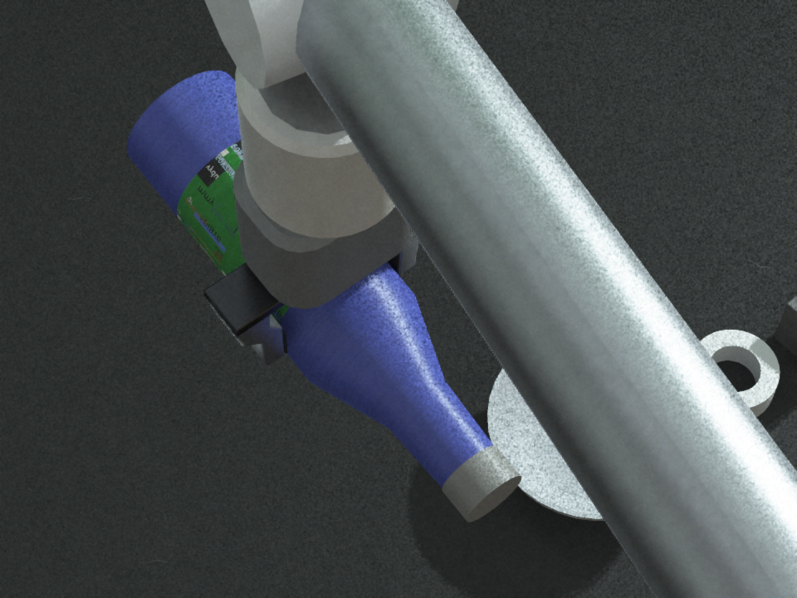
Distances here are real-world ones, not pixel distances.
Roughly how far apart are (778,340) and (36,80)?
1.715ft

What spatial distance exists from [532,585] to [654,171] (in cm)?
30.5

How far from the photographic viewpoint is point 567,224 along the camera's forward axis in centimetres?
51.9

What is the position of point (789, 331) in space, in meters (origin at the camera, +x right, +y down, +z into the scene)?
(0.241, 0.020, 1.185)

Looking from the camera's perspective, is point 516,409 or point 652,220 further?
point 652,220

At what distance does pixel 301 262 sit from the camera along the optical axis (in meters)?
0.735

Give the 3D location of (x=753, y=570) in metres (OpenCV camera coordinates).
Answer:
(0.085, 0.065, 0.460)

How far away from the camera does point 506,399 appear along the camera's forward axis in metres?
1.150

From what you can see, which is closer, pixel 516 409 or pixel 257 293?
pixel 257 293

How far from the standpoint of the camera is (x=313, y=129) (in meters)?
0.663

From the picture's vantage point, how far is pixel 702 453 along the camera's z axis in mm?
477

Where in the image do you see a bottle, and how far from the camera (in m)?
(339, 335), 0.816 m

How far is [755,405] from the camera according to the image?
115.8 centimetres

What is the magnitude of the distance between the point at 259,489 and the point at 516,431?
0.518ft

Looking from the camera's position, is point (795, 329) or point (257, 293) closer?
point (257, 293)

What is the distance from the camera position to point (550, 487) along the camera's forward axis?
44.98 inches

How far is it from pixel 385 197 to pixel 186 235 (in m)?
0.545

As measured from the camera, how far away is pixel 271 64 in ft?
1.930
